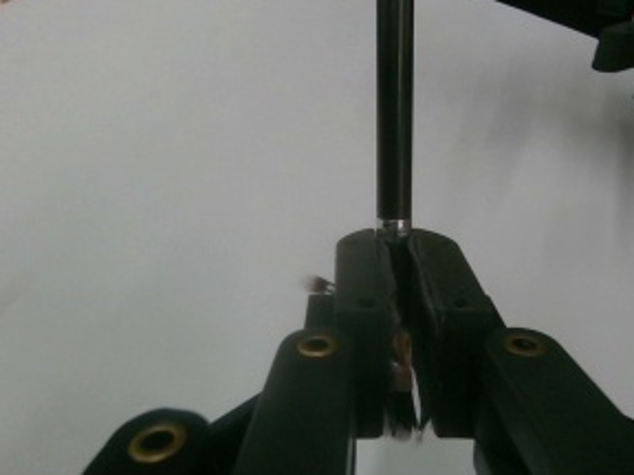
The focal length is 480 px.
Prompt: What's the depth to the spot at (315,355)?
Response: Roughly 7.0cm.

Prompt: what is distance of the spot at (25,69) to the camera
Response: Roughly 33.1cm.

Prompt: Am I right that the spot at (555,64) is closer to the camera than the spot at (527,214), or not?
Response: No.

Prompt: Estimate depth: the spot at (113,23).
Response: Roughly 37.2cm.

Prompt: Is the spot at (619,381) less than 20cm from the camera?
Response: No.

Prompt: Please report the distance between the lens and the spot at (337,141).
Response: Roughly 32.4cm.

